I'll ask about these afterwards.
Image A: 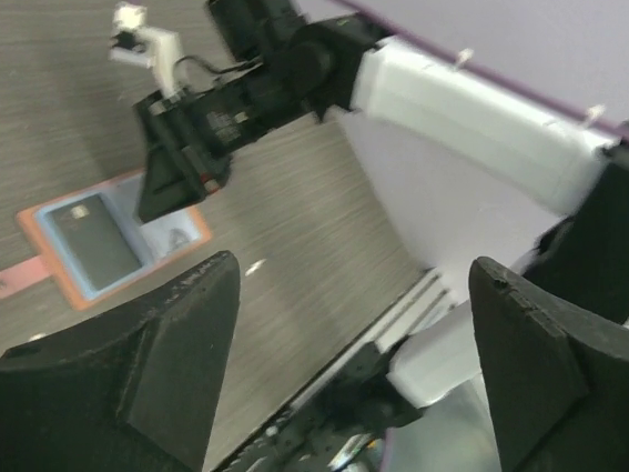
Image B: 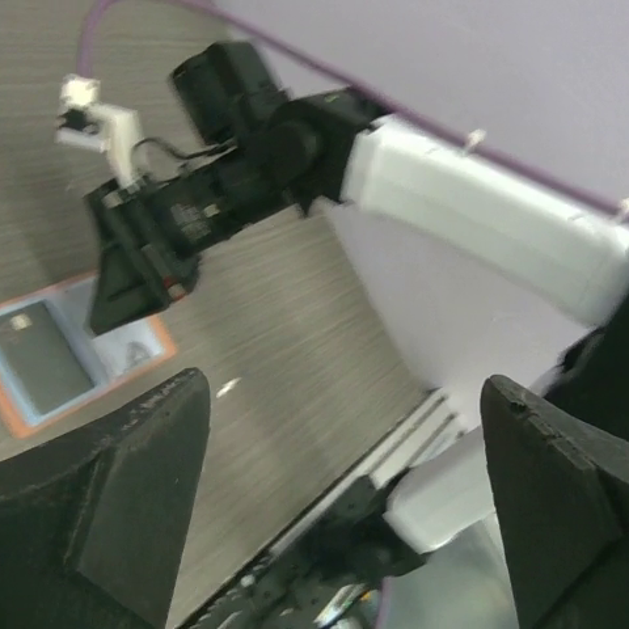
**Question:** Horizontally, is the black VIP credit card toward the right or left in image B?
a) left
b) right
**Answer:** a

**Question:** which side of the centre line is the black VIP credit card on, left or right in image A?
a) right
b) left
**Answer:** b

